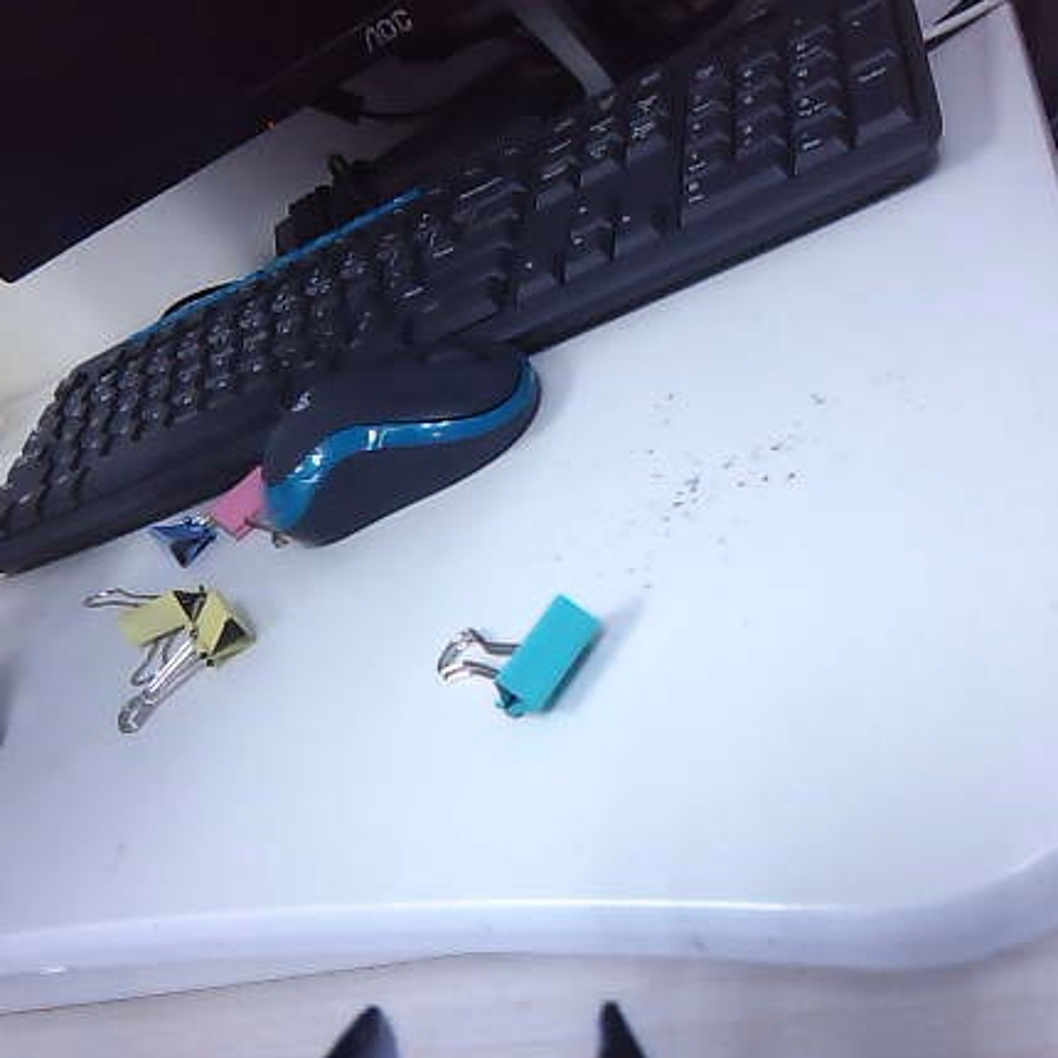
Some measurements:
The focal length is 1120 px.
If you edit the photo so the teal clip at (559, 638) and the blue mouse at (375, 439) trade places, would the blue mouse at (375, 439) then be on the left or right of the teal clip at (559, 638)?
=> Right.
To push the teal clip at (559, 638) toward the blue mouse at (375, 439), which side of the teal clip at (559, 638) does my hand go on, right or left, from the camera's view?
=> Right.
